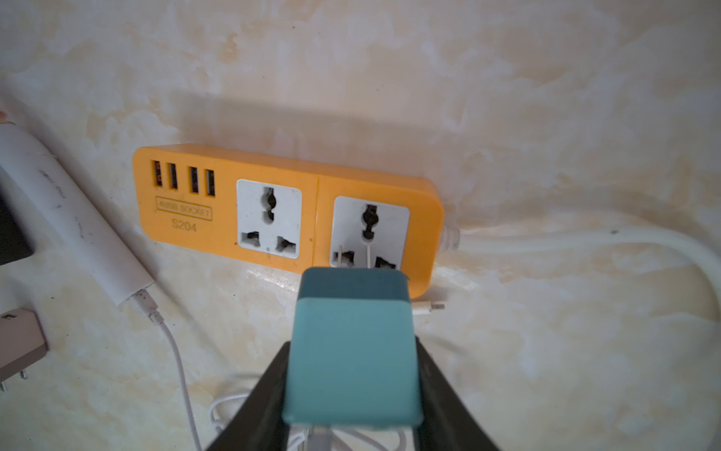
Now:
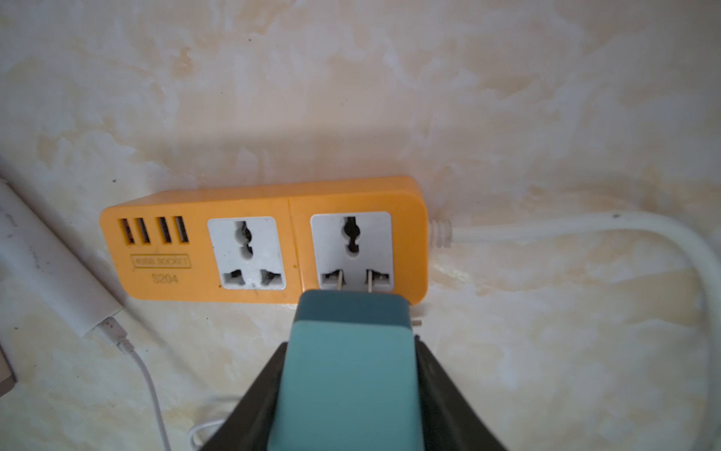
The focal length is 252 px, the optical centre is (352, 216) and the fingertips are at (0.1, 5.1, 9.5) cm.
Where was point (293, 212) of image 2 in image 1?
[320, 190]
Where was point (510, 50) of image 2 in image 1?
[545, 41]
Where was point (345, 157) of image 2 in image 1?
[377, 141]
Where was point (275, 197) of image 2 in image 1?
[305, 173]
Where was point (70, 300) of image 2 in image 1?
[109, 270]
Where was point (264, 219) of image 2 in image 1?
[291, 190]
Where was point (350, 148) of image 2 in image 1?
[383, 133]
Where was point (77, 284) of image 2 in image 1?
[115, 256]
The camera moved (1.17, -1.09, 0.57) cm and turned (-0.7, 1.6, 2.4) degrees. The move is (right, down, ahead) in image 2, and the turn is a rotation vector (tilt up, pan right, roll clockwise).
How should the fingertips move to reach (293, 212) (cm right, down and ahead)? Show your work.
In image 1: (320, 190)
Lens distortion: small
Corrected for the turn = (320, 190) rotated by (0.7, -1.6, -2.4) degrees = (312, 188)
Shift in y = 188 − 212 = -24 px
Pixels from centre = 188 − 216 = -28 px
Depth = (focal length × move down − pixels from centre × move ahead) / shift = (252 × (-1.09) − (-28) × 0.57) / (-24) = (-274.68 − (-15.96)) / (-24) = -258.72 / (-24) = 10.8 cm
Right of the camera = (x − centre x) × depth / focal length = (293 − 352) × 10.8 / 252 = -2.5 cm
Down from the camera = (y − centre y) × depth / focal length = (212 − 216) × 10.8 / 252 = -0.2 cm
Offset = (right, down, depth) − fingertips = (-2.5, -0.2, 10.8) − (0.1, 5.1, 9.5) = (-2.6, -5.3, 1.3) cm
Between the fingers? no
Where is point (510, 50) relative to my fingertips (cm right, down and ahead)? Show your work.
In image 1: (545, 41)
Lens distortion: small
Corrected for the turn = (545, 41) rotated by (0.7, -1.6, -2.4) degrees = (528, 32)
Shift in x = 528 − 510 = 18 px
Pixels from centre = 528 − 352 = 176 px
Depth = (focal length × move right − pixels from centre × move ahead) / shift = (252 × 1.17 − 176 × 0.57) / 18 = (294.84 − 100.32) / 18 = 194.52 / 18 = 10.8 cm
Right of the camera ≈ 6.8 cm
Down from the camera ≈ -6.6 cm
Offset = (right, down, depth) − fingertips = (6.8, -6.6, 10.8) − (0.1, 5.1, 9.5) = (6.7, -11.7, 1.3) cm
Between the fingers? no
